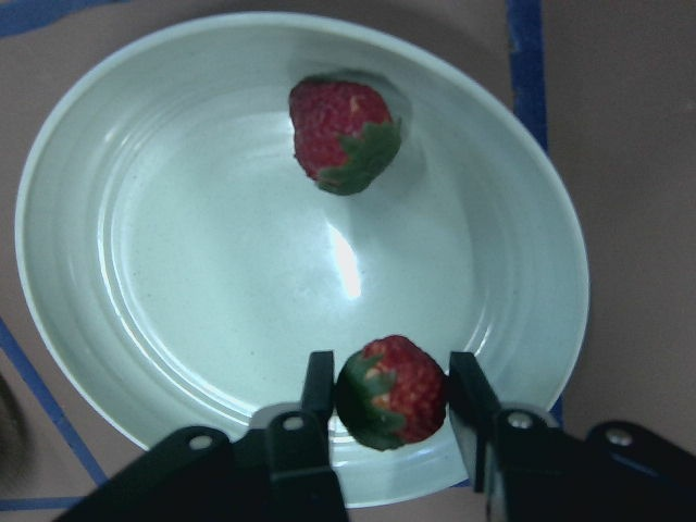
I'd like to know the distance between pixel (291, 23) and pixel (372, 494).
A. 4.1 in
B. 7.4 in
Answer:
B.
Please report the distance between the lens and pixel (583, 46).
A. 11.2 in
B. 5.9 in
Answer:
B.
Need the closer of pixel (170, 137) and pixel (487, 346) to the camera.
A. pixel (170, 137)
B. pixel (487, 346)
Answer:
A.
